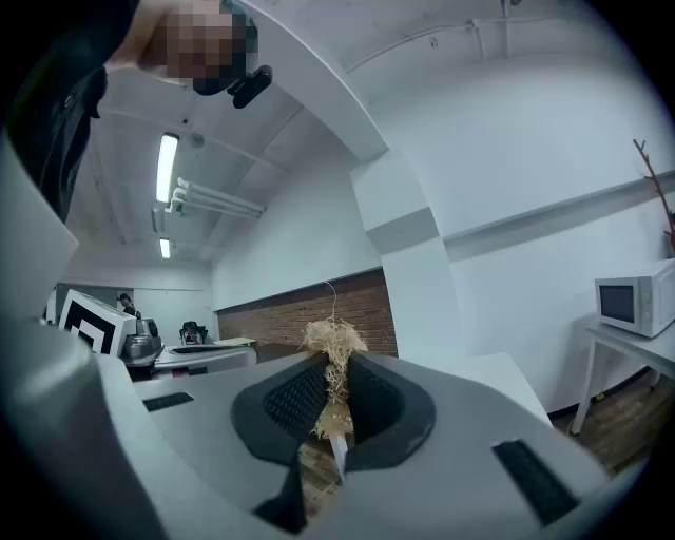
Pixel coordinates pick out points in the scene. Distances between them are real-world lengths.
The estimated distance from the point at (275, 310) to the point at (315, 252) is 1.14 metres.
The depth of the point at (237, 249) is 2.79 metres.
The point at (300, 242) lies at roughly 1.66 metres from the camera.
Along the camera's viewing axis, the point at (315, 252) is 1.50 metres out.
